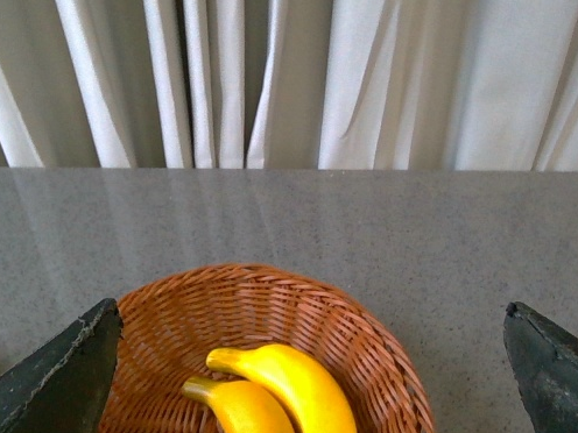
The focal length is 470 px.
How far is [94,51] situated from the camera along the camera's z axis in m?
0.553

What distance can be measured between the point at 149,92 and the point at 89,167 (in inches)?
6.52

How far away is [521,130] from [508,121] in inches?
0.84

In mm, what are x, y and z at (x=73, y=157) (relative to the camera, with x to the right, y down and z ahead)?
(-324, -89, 685)

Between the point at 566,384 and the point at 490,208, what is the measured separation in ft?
1.698

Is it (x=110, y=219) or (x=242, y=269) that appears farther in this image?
(x=110, y=219)

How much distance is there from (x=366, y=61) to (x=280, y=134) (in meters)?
0.154

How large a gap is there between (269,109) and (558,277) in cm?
36.7

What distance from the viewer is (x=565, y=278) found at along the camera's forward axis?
0.458m

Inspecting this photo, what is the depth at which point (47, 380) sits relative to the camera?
0.071 m

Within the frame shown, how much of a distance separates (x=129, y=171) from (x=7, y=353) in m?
0.319

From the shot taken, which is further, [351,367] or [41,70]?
[41,70]

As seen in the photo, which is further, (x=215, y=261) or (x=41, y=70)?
(x=41, y=70)

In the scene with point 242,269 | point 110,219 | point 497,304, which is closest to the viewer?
point 242,269

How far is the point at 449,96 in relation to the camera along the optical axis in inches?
23.25

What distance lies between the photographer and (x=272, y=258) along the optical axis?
482mm

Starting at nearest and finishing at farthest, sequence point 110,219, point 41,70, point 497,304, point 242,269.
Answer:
point 242,269 → point 497,304 → point 110,219 → point 41,70

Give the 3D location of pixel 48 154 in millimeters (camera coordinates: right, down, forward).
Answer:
(-349, -90, 658)

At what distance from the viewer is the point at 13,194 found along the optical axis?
588mm

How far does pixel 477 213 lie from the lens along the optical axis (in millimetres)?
555

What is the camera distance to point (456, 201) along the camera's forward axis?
577mm

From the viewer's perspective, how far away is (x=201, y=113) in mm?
593

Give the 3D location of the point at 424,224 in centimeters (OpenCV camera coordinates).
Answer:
(15.5, 0.9, 53.6)
